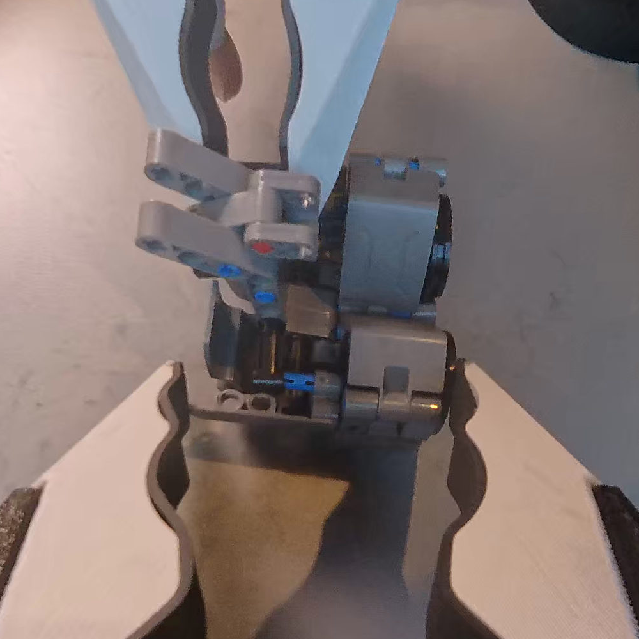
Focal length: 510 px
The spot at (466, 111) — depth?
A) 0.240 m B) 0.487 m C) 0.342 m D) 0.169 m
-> A) 0.240 m
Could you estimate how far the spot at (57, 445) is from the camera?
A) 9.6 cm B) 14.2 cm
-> B) 14.2 cm
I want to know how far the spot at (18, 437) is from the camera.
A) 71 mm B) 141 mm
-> B) 141 mm
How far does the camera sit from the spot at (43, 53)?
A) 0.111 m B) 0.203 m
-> B) 0.203 m
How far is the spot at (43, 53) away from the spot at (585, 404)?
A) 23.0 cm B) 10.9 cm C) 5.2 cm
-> A) 23.0 cm
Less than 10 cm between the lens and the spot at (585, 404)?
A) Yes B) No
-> B) No
